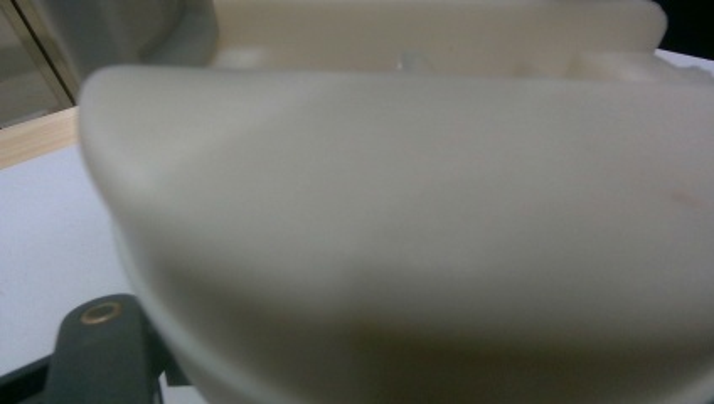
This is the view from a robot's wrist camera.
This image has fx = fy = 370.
What's the z-distance of pixel x=68, y=174 from the camera?
20.6 cm.

Which is closer to the camera if you compare pixel x=31, y=339 and pixel x=46, y=270?
Pixel x=31, y=339.

For this image, determine the depth of pixel x=34, y=233.
17.3 cm.

